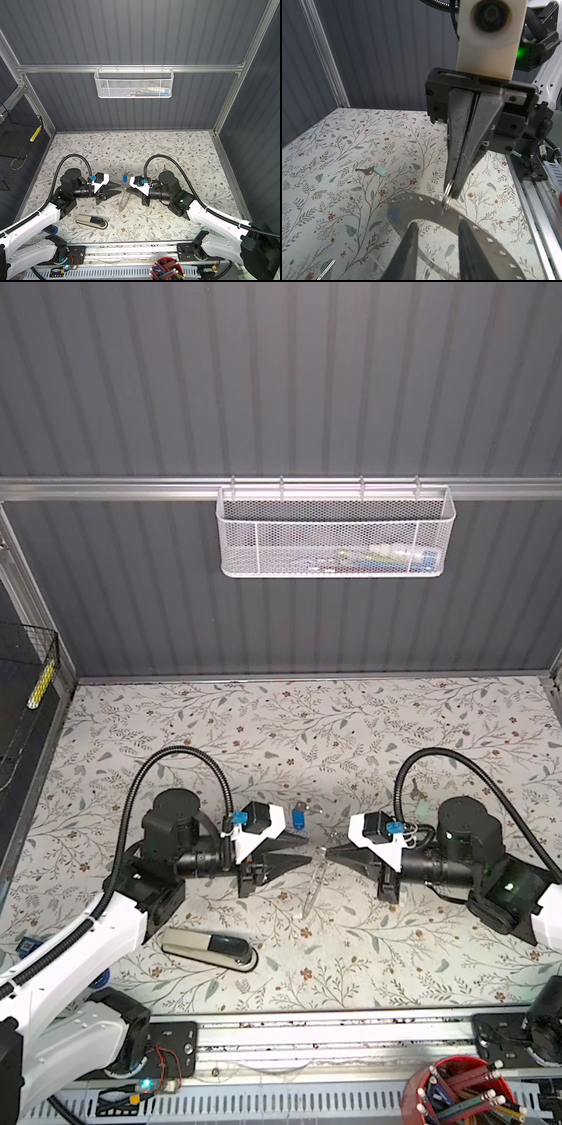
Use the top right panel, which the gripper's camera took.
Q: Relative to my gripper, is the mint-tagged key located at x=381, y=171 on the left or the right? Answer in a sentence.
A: From the hand's current position, the mint-tagged key located at x=381, y=171 is to the left.
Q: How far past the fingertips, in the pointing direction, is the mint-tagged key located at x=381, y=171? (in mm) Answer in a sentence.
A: Ignoring sideways offset, the mint-tagged key located at x=381, y=171 is ahead of the fingertips along the gripper's pointing direction by 285 mm.
